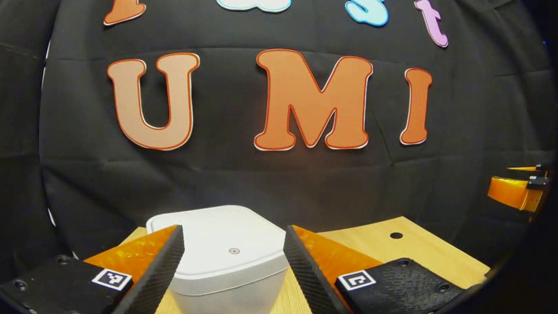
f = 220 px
<question>Camera distance of the point at (215, 97)? Use cm.</question>
<answer>~55.5 centimetres</answer>
<question>Estimate depth: the point at (80, 76). Use cm.</question>
<answer>~43.9 centimetres</answer>
<question>From the camera, how far is the point at (91, 158)? Use cm.</question>
<answer>~53.2 centimetres</answer>
